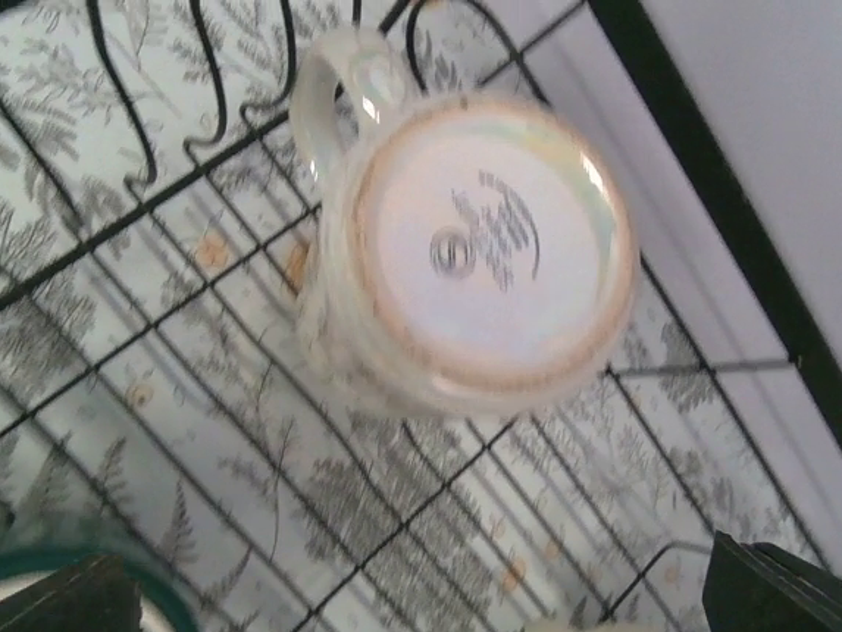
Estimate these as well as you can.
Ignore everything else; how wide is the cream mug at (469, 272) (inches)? 3
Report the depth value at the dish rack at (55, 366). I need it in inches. 10
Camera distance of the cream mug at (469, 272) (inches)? 6
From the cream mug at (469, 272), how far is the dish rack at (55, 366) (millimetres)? 181
